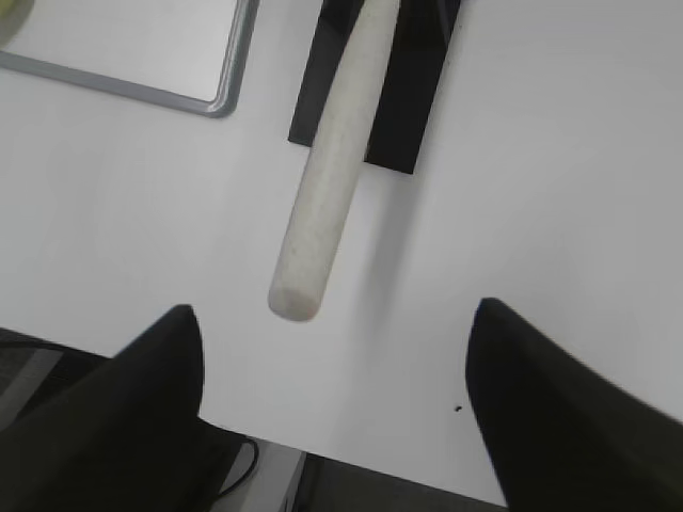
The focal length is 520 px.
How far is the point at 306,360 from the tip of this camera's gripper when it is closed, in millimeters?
216

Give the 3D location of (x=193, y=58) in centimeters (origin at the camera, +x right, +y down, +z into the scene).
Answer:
(-8.8, -10.5, 31.0)

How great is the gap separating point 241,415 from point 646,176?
0.287 m

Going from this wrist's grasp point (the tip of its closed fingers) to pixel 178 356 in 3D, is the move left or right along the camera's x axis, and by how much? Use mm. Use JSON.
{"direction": "left", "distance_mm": 31}

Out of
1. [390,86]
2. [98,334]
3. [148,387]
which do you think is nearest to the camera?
[148,387]

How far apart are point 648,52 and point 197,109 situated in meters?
0.265

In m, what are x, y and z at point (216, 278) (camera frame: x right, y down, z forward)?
(-0.079, 0.026, 0.326)

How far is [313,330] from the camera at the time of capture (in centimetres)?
32.7

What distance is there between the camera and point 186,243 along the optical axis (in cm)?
32.4

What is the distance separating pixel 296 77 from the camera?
314 millimetres

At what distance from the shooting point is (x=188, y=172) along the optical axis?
0.320 m

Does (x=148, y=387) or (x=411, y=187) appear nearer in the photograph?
(x=148, y=387)

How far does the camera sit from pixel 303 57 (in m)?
0.313

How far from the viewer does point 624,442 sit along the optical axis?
0.068 m

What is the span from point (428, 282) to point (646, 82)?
17.2cm

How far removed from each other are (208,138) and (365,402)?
0.191m

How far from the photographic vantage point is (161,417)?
0.096m

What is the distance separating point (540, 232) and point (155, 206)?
0.235m

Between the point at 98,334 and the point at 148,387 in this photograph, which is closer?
the point at 148,387

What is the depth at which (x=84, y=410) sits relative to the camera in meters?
0.077

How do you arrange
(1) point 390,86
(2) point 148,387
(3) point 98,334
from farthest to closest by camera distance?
(3) point 98,334, (1) point 390,86, (2) point 148,387

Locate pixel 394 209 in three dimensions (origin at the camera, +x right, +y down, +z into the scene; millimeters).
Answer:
(31, -16, 319)

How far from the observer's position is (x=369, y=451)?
0.334 m

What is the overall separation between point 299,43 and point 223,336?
0.608 ft

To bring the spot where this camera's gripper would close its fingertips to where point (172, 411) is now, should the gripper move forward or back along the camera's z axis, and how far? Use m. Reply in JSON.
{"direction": "back", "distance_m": 0.020}

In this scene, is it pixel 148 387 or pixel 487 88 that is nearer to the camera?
pixel 148 387

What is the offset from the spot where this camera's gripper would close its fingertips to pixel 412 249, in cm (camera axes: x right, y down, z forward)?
(4.3, -1.8, 19.9)
